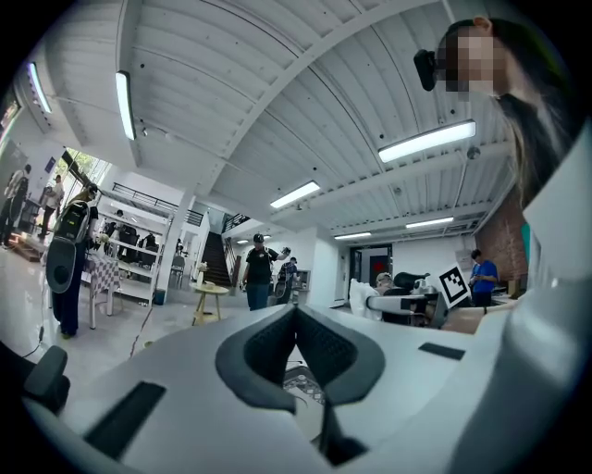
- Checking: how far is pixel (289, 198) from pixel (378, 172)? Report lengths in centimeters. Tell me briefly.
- Around 165 centimeters.
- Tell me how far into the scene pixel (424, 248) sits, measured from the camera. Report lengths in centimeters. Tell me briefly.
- 390 centimeters from the camera.
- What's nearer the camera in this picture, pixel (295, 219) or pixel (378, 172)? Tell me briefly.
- Pixel (378, 172), it seems.
